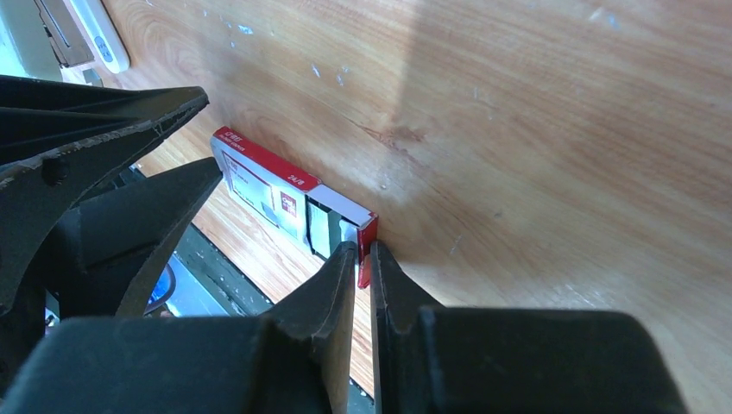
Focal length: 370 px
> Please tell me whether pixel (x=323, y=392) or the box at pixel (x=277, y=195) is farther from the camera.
box at pixel (x=277, y=195)
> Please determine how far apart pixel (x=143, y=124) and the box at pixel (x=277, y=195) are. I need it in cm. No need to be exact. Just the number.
6
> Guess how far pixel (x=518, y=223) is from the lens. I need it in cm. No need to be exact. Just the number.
10
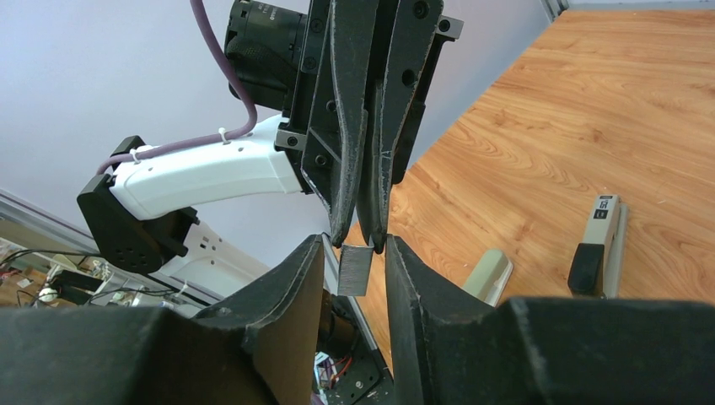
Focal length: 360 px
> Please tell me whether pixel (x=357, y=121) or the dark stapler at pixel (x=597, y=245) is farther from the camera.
dark stapler at pixel (x=597, y=245)
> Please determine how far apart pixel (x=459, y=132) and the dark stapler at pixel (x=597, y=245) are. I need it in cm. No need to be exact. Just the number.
41
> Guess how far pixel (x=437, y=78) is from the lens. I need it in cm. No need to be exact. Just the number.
78
